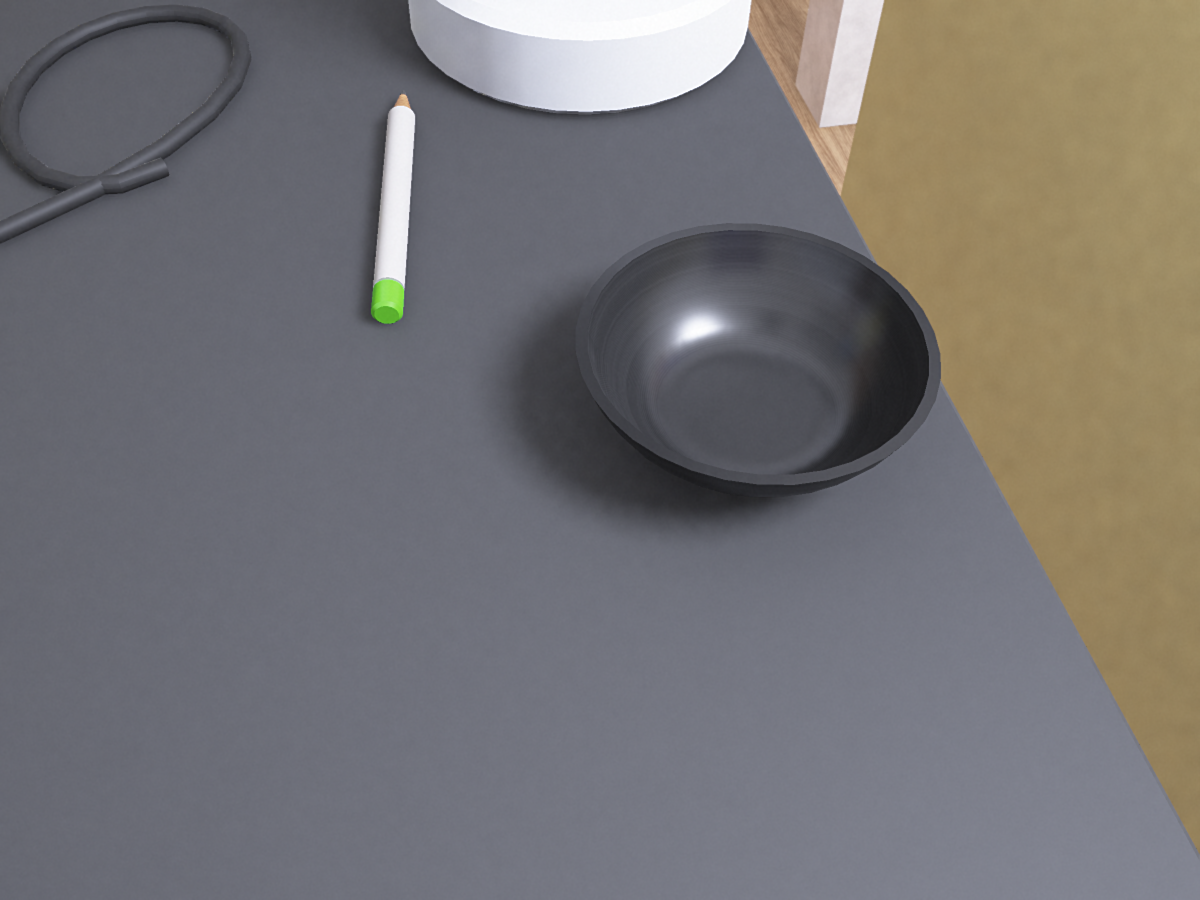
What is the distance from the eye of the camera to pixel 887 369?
1.071ft

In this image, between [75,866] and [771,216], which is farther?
[771,216]

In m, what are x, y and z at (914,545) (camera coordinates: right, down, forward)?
(0.079, 0.024, 0.309)

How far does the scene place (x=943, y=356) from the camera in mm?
855

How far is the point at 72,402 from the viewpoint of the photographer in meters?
0.332

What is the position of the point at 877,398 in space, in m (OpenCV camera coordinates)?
(0.074, -0.014, 0.325)

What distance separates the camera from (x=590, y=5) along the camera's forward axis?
1.319 ft

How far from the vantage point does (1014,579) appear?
30.3 cm

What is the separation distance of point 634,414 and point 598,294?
0.033m

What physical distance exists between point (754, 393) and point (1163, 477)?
1.261 feet

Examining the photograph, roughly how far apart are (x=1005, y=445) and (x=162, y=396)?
591 mm

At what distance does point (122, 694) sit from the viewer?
0.909 feet

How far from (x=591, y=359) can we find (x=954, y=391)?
590 millimetres

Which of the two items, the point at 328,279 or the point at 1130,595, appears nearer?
the point at 328,279

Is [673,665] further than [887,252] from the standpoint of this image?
No

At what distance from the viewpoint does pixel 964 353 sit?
2.700 ft

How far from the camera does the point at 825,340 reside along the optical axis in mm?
342
